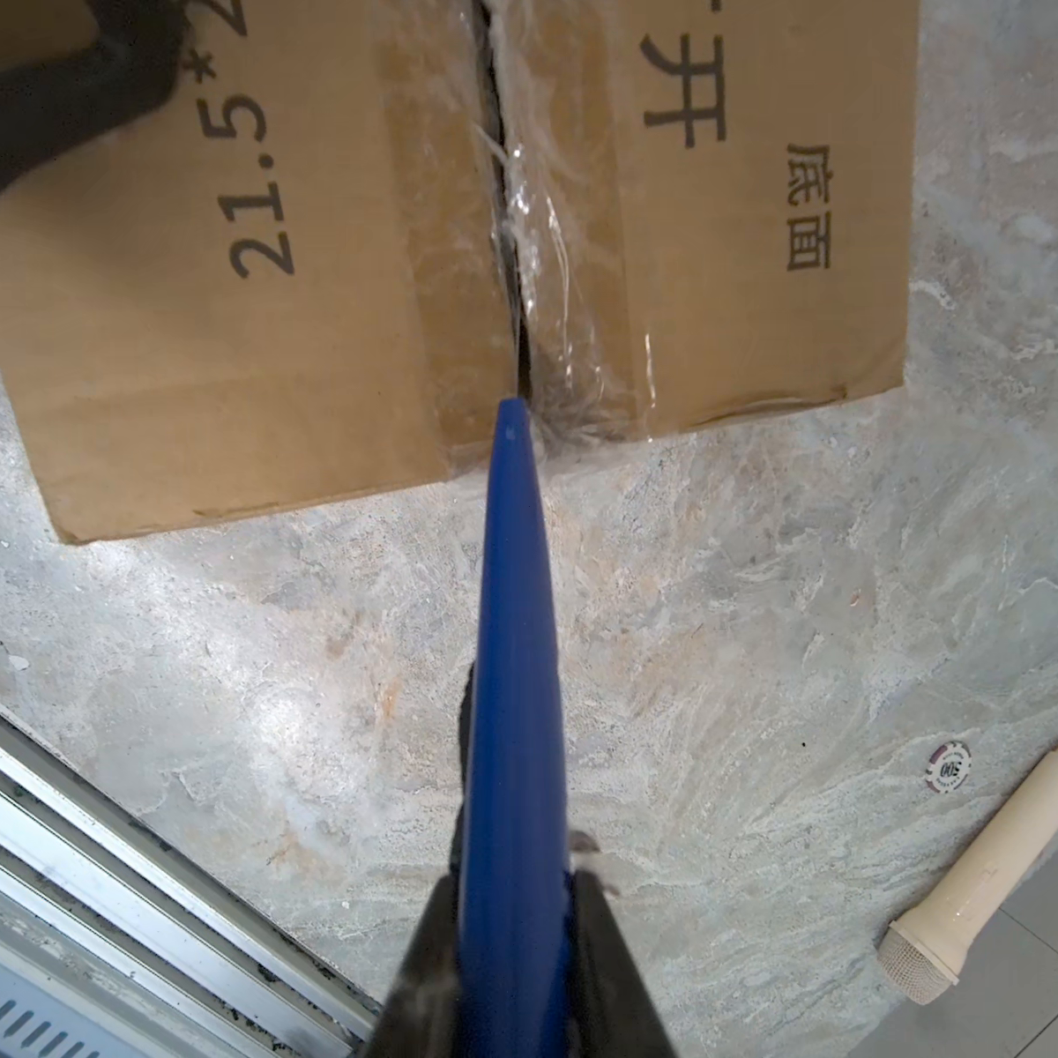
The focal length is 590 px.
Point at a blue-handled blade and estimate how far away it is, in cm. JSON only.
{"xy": [512, 897], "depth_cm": 7.2}
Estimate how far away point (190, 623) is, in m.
0.305
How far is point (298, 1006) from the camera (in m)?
0.372
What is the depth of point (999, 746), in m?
0.470
